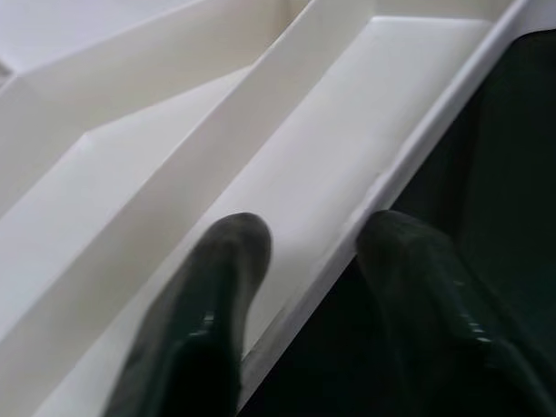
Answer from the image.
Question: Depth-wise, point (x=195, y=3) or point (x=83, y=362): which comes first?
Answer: Point (x=83, y=362)

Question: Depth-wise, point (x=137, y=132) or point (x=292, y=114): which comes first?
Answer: Point (x=292, y=114)

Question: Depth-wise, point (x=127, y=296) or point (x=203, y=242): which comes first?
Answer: Point (x=203, y=242)

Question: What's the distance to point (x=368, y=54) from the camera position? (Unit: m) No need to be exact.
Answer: 0.16 m

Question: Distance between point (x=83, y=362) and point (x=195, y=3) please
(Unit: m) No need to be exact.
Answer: 0.16 m

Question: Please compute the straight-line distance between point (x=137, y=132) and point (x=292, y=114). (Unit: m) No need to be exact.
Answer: 0.10 m

